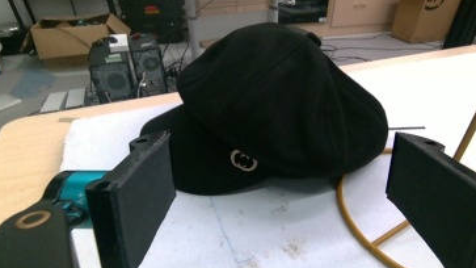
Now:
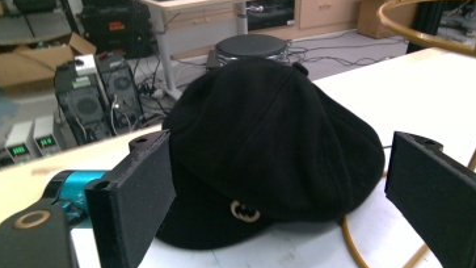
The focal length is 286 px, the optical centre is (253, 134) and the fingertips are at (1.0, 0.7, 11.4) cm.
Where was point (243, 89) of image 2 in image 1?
[253, 47]
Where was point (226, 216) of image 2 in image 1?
[225, 162]
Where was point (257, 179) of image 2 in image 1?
[256, 127]
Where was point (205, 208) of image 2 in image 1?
[207, 154]
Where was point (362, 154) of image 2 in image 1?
[365, 123]
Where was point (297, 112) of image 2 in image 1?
[303, 74]
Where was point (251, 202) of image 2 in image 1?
[249, 150]
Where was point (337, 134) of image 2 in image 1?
[341, 100]
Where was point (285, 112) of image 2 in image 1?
[291, 73]
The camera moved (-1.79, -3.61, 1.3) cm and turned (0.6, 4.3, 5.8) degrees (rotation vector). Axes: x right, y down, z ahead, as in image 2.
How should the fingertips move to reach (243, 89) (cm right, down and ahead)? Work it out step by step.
Match in image 1: (253, 47)
Lens distortion: small
Without the rotation = (253, 47) rotated by (-0.6, -4.3, -5.8) degrees = (223, 51)
Shift in y = 51 - 89 = -38 px
Pixels from centre = 51 - 134 = -83 px
Depth = (focal length * move down - pixels from centre * move ahead) / shift = (286 * (-3.61) - (-83) * 1.3) / (-38) = (-1032.46 - (-107.9)) / (-38) = -924.56 / (-38) = 24.3 cm
Right of the camera = (x - centre x) * depth / focal length = (243 - 253) * 24.3 / 286 = -0.8 cm
Down from the camera = (y - centre y) * depth / focal length = (89 - 134) * 24.3 / 286 = -3.8 cm
Offset = (right, down, depth) - fingertips = (-0.8, -3.8, 24.3) - (1.0, 0.7, 11.4) = (-1.8, -4.5, 12.9) cm
Between the fingers? no
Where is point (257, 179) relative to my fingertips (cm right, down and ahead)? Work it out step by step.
Match in image 1: (256, 127)
Lens distortion: small
Without the rotation = (256, 127) rotated by (-0.6, -4.3, -5.8) degrees = (234, 131)
Shift in y = 131 - 179 = -48 px
Pixels from centre = 131 - 134 = -3 px
Depth = (focal length * move down - pixels from centre * move ahead) / shift = (286 * (-3.61) - (-3) * 1.3) / (-48) = (-1032.46 - (-3.9)) / (-48) = -1028.56 / (-48) = 21.4 cm
Right of the camera = (x - centre x) * depth / focal length = (257 - 253) * 21.4 / 286 = 0.3 cm
Down from the camera = (y - centre y) * depth / focal length = (179 - 134) * 21.4 / 286 = 3.4 cm
Offset = (right, down, depth) - fingertips = (0.3, 3.4, 21.4) - (1.0, 0.7, 11.4) = (-0.7, 2.7, 10.0) cm
Between the fingers? no
